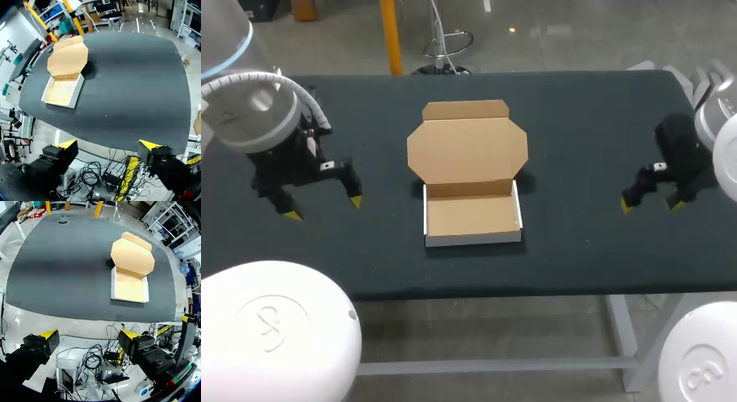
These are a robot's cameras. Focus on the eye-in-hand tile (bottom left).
How much extra distance from the camera does the box at column 130, row 272 have compared with the surface at column 36, row 288?
A. 11.1 cm
B. 2.3 cm
C. 3.9 cm
D. 6.6 cm
A

How much extra distance from the camera does the surface at column 109, row 253 have compared with the surface at column 45, row 254?
A. 5.8 cm
B. 3.4 cm
C. 9.9 cm
C

How much extra distance from the camera does the surface at column 139, row 332 have compared with the surface at column 25, row 249?
A. 68.5 cm
B. 102.2 cm
B

How much extra distance from the camera does the surface at column 52, row 370 have compared with the surface at column 63, row 293?
A. 27.5 cm
B. 50.7 cm
C. 93.5 cm
D. 14.9 cm
B

Please compute the straight-line distance between the surface at column 25, row 249 and the box at column 130, row 272.
A. 35.6 cm
B. 56.8 cm
C. 14.0 cm
D. 22.3 cm
B

Q: distance between the surface at column 45, row 254 and the surface at column 109, row 253?
A. 53.9 cm
B. 147.6 cm
C. 32.6 cm
D. 89.2 cm
C

